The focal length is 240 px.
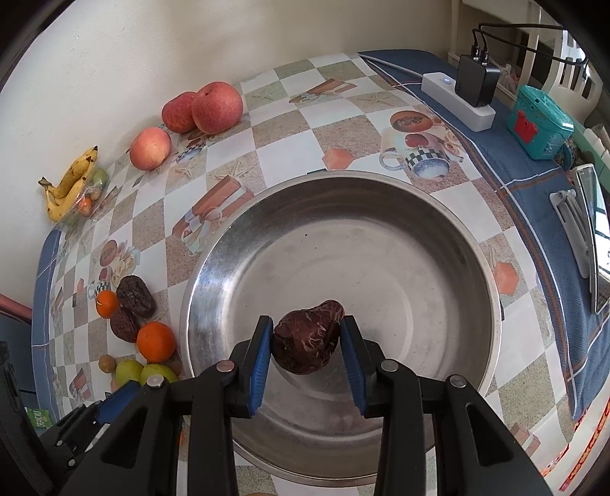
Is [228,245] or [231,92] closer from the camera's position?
[228,245]

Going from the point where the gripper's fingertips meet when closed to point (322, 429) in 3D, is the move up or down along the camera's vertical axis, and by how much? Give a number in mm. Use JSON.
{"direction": "down", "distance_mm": 89}

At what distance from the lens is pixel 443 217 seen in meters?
0.15

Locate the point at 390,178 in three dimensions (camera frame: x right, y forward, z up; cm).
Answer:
(6.8, 16.8, 6.6)

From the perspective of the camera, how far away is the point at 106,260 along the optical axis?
25.8 centimetres

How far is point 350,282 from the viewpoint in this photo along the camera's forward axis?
0.591 feet

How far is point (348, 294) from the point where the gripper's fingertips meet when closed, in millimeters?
60

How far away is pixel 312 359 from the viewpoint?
0.355 ft

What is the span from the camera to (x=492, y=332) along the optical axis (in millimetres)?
113

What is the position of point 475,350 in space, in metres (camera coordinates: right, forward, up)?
(0.120, 0.122, -0.062)

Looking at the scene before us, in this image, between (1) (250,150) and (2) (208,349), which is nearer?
(2) (208,349)

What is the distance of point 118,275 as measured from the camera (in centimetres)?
24.2

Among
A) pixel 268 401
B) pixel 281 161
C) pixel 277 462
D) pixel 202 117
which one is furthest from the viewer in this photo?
pixel 202 117

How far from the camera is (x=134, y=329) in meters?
0.19

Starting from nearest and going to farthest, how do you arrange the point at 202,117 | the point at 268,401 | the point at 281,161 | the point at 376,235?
the point at 268,401, the point at 376,235, the point at 281,161, the point at 202,117

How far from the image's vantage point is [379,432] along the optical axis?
0.13 meters

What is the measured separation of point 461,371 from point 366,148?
0.720ft

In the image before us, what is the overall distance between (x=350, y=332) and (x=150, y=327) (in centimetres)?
18.1

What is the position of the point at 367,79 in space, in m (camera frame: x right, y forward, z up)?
(0.100, 0.275, 0.285)

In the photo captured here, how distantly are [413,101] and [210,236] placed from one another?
296 mm

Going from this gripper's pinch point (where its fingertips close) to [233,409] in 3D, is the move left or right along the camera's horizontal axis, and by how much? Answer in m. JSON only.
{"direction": "left", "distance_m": 0.024}

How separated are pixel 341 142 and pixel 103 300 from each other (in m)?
0.33

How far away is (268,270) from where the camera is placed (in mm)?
197

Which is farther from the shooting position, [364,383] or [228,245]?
[228,245]

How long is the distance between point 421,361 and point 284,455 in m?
0.12

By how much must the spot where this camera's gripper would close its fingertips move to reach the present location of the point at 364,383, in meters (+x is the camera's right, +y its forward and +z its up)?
(0.020, -0.058, -0.005)

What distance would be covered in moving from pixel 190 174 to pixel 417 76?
0.38 m
